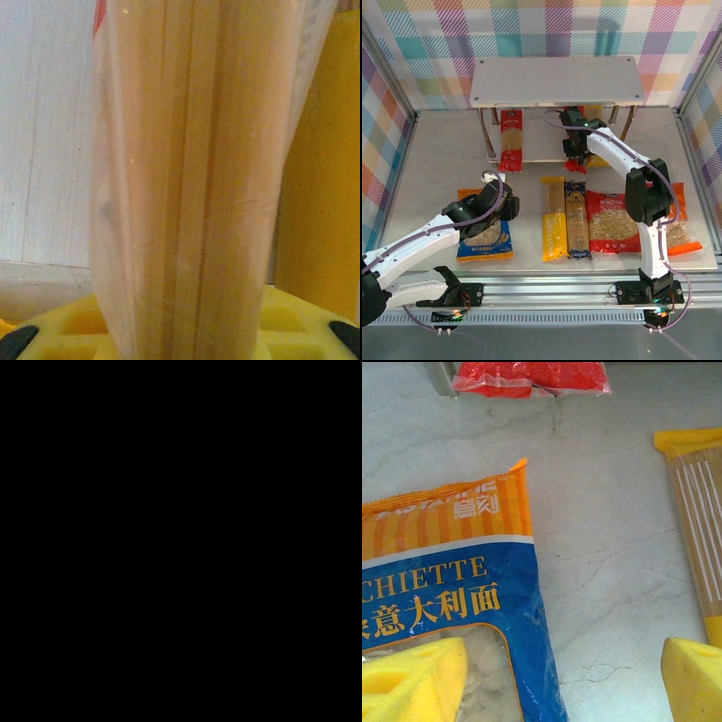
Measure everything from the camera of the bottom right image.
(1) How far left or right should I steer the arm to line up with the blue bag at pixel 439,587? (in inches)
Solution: Left by 3in.
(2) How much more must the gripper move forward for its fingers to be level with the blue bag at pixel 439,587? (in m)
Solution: Approximately 0.06m.
